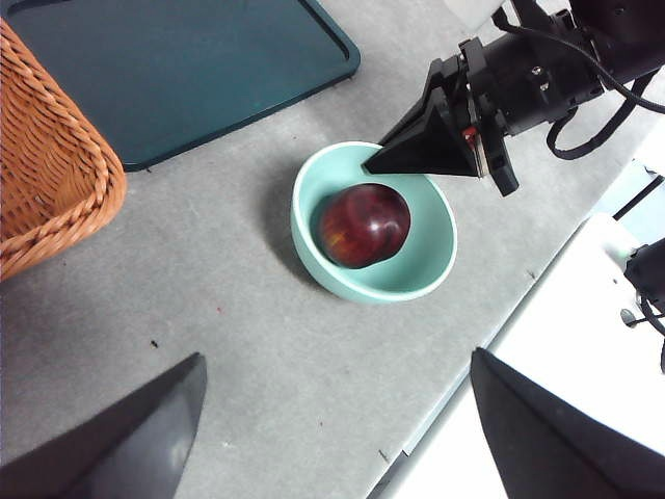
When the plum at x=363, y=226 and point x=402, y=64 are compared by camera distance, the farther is point x=402, y=64.
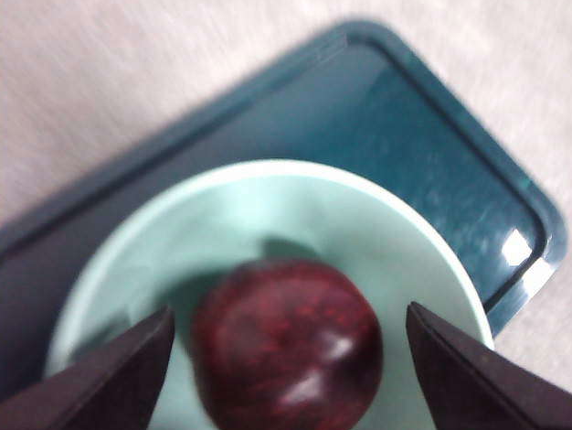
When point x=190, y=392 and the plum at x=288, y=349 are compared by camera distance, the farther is point x=190, y=392.
